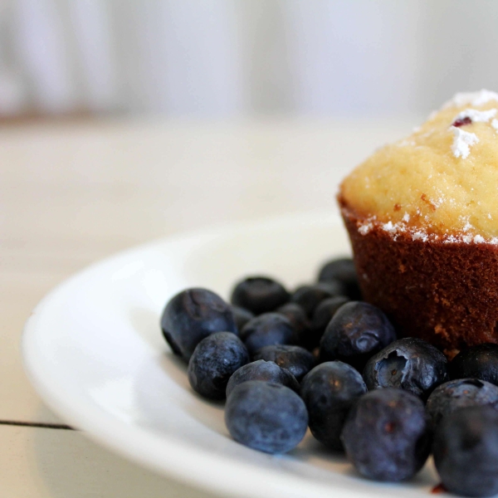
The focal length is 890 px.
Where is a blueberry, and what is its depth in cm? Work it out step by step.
Location: (388, 435)
Endpoints: (383, 480), (392, 388)
Size in the image = √((392 - 383)² + (480 - 388)²) = 92 px
Physical size ≈ 1.4 cm
Depth = focal length · physical size / size in the image = 890 · 1.4 / 92 = 13.5 cm
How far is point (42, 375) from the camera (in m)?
0.145
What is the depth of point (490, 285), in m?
0.175
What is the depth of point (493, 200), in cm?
17.1
